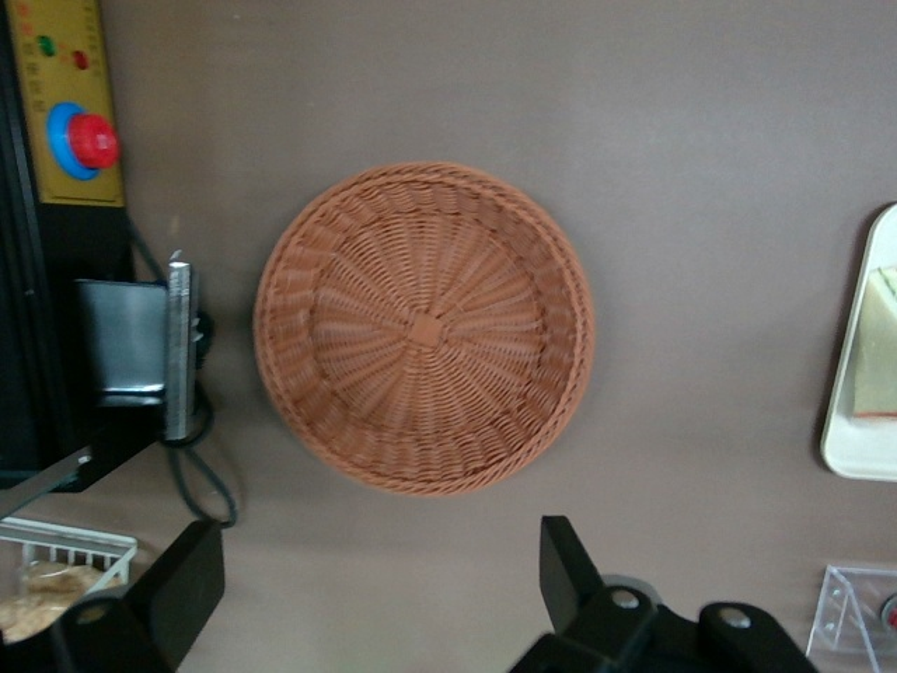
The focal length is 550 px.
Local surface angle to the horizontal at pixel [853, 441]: 2 deg
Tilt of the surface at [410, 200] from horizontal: 57 deg
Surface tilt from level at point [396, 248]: 2 deg
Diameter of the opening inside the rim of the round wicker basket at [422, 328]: 27cm
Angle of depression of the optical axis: 78 deg
